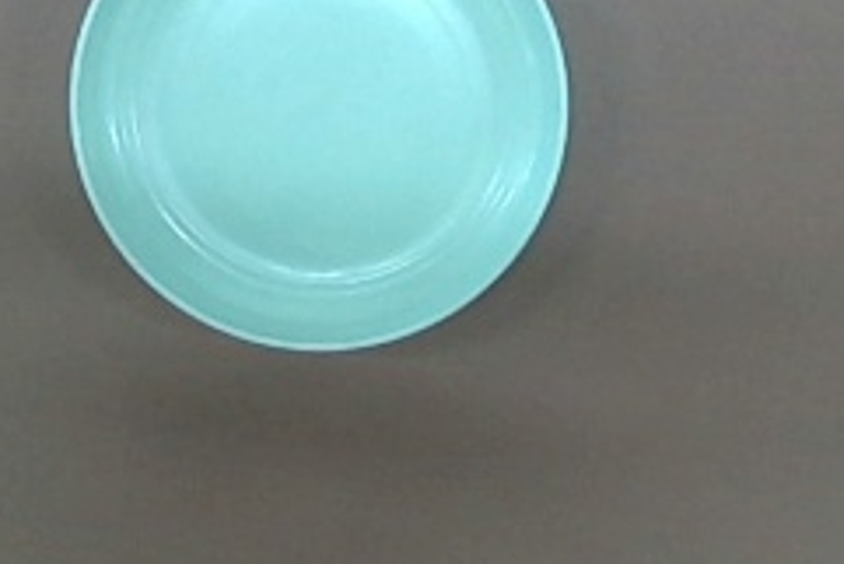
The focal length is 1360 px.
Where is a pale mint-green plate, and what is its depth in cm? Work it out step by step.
Position in the image: (320, 68)
Endpoints: (71, 105), (565, 105)
Size in the image = 565 - 71 = 494 px
True size: about 19.8 cm
Depth = focal length * true size / size in the image = 1360 * 19.8 / 494 = 54.5 cm
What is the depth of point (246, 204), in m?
0.56
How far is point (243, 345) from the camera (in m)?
0.58
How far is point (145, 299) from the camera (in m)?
0.57
